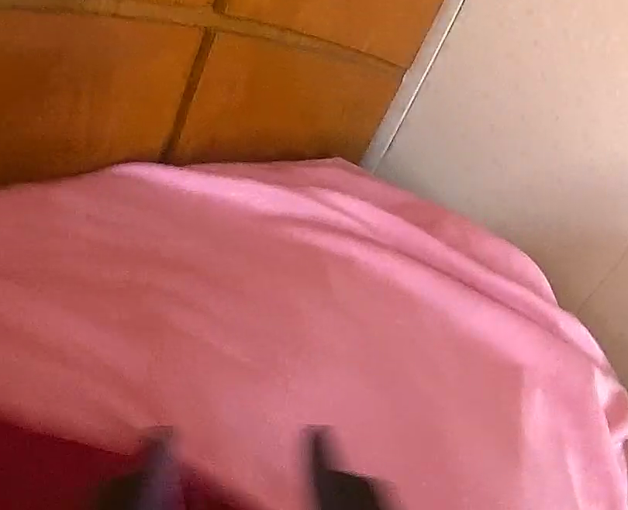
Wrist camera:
closest to lens, the spot at (x=474, y=279) or the spot at (x=600, y=108): spot at (x=474, y=279)
distance from camera to the spot at (x=300, y=265) (millimeters): 361
nearer of the spot at (x=599, y=215) and the spot at (x=412, y=287): spot at (x=412, y=287)
true distance the spot at (x=600, y=108) to the spot at (x=412, y=287) (millimeters): 371
nearer of the spot at (x=385, y=95) and the spot at (x=18, y=231): spot at (x=18, y=231)
estimated 3D distance, the spot at (x=385, y=95) to the spot at (x=599, y=215) (millimeters): 309
